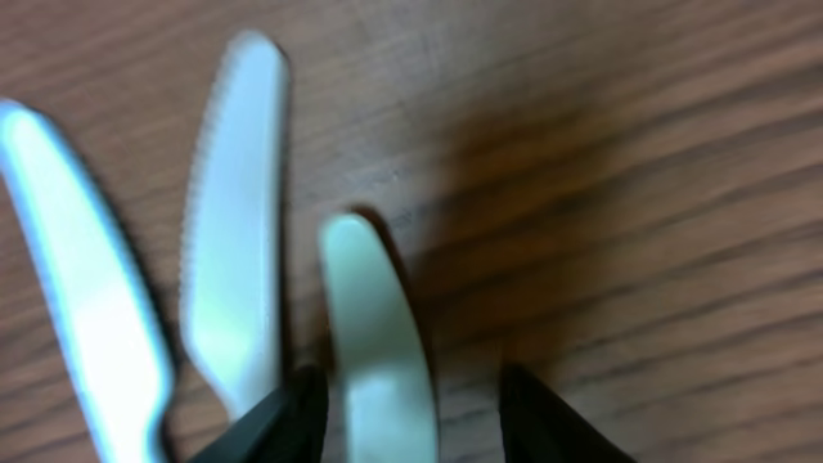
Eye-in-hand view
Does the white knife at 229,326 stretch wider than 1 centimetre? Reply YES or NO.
YES
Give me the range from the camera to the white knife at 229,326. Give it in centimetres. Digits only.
9.9
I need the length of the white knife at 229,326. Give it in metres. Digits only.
0.091
